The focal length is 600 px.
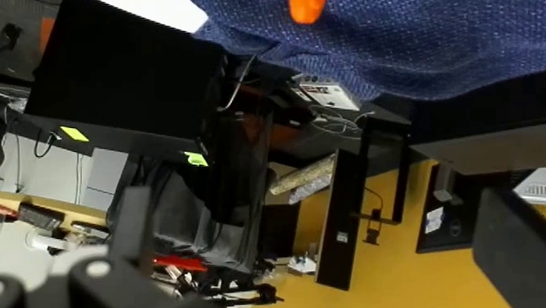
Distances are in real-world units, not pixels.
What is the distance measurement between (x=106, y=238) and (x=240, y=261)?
1.597 ft

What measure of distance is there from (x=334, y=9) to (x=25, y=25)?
234.7 cm

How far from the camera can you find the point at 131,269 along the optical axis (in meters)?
0.116

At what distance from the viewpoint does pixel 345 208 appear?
276.4 centimetres

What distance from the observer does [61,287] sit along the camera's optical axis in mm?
112

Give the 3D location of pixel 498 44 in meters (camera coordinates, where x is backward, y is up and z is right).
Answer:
(-0.377, 0.065, 0.133)

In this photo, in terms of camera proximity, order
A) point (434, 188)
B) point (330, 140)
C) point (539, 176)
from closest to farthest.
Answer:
point (539, 176), point (434, 188), point (330, 140)

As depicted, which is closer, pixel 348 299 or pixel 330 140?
pixel 348 299

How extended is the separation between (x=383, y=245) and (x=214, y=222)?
845 millimetres

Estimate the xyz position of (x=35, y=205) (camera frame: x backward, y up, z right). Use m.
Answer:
(-1.858, -0.166, -0.759)

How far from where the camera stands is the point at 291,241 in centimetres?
365.9

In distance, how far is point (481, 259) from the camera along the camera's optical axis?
16.6 centimetres

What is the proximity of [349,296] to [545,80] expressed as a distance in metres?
1.654

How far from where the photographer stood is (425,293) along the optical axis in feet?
7.652

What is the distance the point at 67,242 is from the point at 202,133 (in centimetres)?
94.7

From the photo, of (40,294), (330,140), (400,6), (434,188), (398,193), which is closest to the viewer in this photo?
(40,294)

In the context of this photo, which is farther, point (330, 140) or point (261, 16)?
point (330, 140)

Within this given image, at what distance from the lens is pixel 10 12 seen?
7.548ft

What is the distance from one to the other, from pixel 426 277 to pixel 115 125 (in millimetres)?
1337

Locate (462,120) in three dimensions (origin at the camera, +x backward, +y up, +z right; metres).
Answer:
(-1.383, 0.075, 0.411)

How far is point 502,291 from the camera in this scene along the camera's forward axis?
0.154 meters

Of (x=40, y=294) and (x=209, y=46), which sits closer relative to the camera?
(x=40, y=294)

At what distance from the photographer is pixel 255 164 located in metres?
2.416
